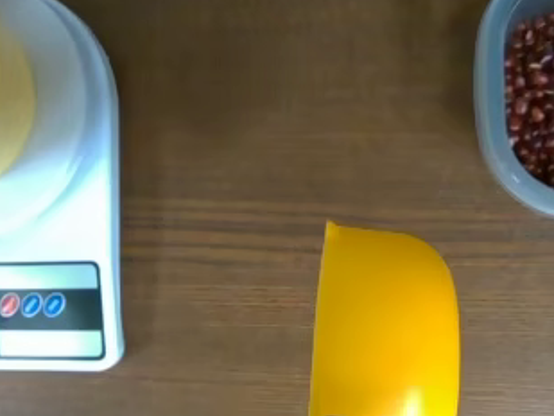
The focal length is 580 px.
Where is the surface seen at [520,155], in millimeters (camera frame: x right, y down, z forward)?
(112, -24, 262)

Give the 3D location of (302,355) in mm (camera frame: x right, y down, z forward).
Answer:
(14, 83, 320)

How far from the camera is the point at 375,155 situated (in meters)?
0.32

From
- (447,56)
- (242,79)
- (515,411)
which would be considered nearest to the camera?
(515,411)

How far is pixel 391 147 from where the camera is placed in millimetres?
322

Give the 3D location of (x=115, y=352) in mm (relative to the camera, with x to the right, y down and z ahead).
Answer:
(-90, 81, 328)

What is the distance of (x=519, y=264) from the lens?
30.0 centimetres

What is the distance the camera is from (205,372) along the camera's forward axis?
0.33 m

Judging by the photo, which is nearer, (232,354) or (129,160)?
(232,354)

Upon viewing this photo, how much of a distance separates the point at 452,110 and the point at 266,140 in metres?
0.10

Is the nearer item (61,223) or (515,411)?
(515,411)

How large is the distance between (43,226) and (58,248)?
0.01 meters

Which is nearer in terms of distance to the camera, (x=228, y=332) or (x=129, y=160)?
(x=228, y=332)

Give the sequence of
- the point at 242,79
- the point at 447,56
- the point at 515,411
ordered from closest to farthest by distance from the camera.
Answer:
the point at 515,411, the point at 447,56, the point at 242,79

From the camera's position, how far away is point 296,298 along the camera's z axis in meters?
0.32

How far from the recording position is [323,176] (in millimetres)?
329

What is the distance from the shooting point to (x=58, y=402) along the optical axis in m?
0.35

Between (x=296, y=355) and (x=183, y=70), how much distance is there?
0.585 ft

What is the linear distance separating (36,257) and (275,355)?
5.70 inches

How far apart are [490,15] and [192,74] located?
0.17m

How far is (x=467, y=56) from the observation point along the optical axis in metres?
0.32

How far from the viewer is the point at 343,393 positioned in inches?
4.22

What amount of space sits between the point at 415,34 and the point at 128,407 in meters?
0.27
